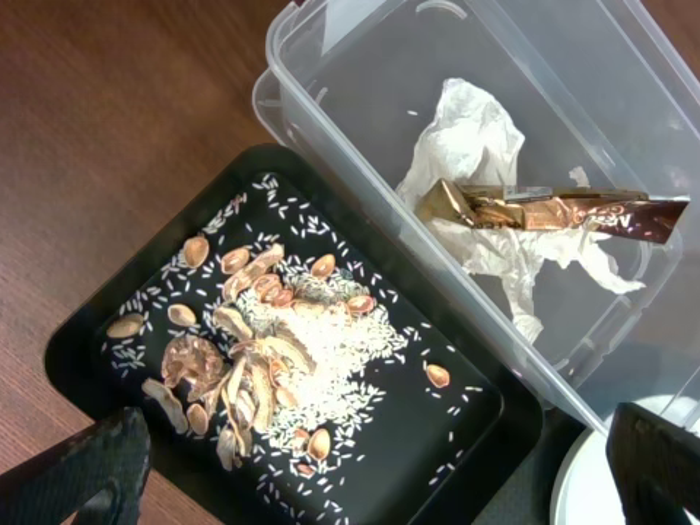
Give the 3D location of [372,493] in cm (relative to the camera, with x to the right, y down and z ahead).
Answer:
(1.6, 16.5, 33.6)

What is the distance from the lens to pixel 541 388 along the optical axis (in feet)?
0.951

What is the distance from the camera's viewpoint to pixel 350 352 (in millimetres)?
332

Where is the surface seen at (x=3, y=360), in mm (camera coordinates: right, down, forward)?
(-211, 60, 301)

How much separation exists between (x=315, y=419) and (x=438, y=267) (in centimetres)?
14.2

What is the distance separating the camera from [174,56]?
0.318 meters

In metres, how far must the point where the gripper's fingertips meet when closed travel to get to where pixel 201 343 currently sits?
0.227

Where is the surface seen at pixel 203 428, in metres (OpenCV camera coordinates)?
(-0.095, 0.107, 0.313)

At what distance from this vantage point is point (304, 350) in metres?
0.324

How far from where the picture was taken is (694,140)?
28.4cm

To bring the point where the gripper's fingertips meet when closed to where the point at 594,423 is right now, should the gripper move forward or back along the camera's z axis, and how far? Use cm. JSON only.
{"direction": "forward", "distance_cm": 15.9}

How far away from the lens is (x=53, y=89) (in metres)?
0.307

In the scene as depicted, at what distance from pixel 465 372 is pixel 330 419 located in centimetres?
10.5

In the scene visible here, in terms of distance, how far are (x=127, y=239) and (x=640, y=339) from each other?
371 mm

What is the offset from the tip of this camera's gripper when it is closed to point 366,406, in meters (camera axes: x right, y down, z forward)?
(0.006, 0.068, 0.240)

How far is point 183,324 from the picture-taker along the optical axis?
313mm

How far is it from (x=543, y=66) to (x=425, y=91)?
0.311 feet

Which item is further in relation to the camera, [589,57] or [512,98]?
[512,98]

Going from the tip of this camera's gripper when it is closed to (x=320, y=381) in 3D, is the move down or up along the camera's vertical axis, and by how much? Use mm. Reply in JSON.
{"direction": "down", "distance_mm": 48}

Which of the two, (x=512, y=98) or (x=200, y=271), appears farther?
(x=512, y=98)

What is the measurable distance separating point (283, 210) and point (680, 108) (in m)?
0.261

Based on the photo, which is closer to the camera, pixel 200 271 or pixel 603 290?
pixel 200 271

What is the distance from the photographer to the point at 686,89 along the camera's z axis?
26.6 cm

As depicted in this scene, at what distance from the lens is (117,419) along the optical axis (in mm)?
88

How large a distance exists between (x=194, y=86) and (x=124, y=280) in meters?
0.134
